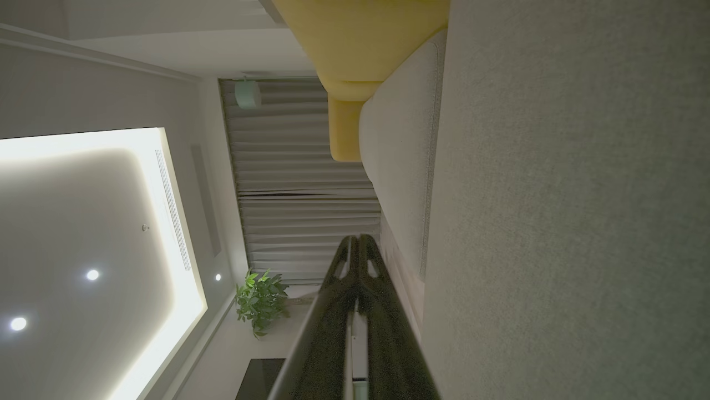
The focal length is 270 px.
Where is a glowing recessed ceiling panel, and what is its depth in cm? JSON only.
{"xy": [84, 222], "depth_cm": 187.9}
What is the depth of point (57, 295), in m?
1.70
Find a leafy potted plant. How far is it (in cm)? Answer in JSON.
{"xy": [260, 300], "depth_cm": 333.6}
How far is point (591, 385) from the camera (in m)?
0.14
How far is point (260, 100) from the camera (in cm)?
305.3
